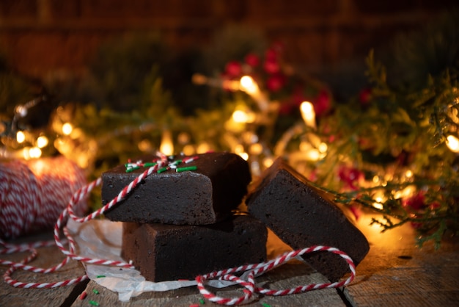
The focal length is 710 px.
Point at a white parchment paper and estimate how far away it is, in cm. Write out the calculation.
Position in the image: (111, 250)
Edges: (67, 226), (229, 285)
Span in the image = √((229 - 67)² + (285 - 226)²) = 172 px
True span ≈ 7.3 cm
Distance from the camera = focal length · true span / span in the image = 710 · 7.3 / 172 = 30.1 cm
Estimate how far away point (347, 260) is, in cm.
26.5
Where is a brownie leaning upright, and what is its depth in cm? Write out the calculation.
Position in the image: (306, 219)
Edges: (262, 178), (357, 264)
Span in the image = √((357 - 262)² + (264 - 178)²) = 128 px
True span ≈ 4.8 cm
Distance from the camera = focal length · true span / span in the image = 710 · 4.8 / 128 = 26.6 cm
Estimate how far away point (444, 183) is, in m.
0.301
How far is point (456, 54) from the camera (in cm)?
37.5
